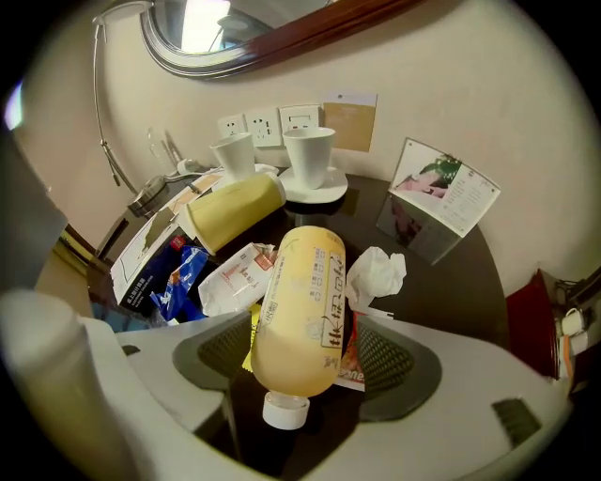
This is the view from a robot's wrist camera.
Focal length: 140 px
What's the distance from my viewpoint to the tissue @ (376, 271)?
In camera coordinates, the tissue @ (376, 271) has a depth of 0.145 m.
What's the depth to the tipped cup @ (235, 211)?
From the viewpoint of this photo, the tipped cup @ (235, 211) is 0.161 m away.
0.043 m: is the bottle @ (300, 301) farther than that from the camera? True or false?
True.
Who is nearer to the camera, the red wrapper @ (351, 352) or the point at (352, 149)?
Checking the red wrapper @ (351, 352) against the point at (352, 149), the one with less depth is the red wrapper @ (351, 352).
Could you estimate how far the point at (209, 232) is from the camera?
The depth of the point at (209, 232) is 0.144 m.
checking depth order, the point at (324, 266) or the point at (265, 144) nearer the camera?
Of the point at (324, 266) and the point at (265, 144), the shallower in depth is the point at (324, 266).
